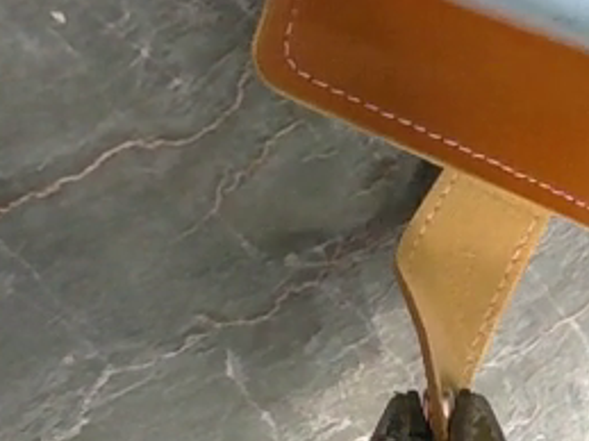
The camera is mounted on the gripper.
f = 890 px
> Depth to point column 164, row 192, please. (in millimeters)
approx. 141 mm
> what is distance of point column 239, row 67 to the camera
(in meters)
approx. 0.140 m
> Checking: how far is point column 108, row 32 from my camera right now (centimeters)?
approx. 13.3 cm
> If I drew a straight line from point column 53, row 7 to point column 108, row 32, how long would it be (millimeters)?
approx. 8 mm
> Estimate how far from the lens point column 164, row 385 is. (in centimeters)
approx. 14.7 cm
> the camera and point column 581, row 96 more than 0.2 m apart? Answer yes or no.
no
